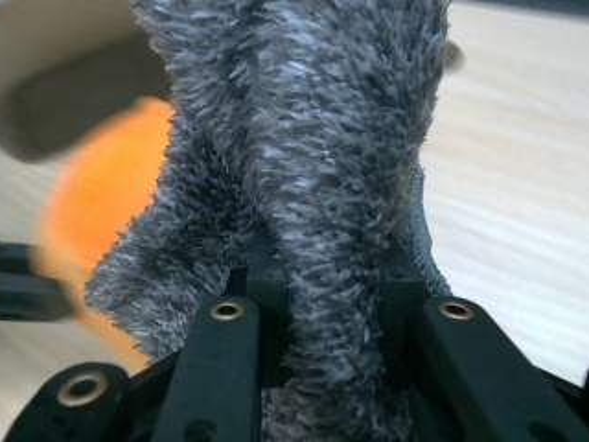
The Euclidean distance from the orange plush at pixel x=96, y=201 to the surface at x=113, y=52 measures 25.5 centimetres.
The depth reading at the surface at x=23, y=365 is 22.0 centimetres.
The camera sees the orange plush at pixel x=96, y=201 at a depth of 16.9 centimetres.
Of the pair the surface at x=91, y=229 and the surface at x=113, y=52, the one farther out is the surface at x=113, y=52.
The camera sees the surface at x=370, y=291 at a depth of 7.9 centimetres.
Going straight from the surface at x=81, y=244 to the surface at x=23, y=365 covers 11.2 centimetres.
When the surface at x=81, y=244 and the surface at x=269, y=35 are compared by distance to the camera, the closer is the surface at x=269, y=35.
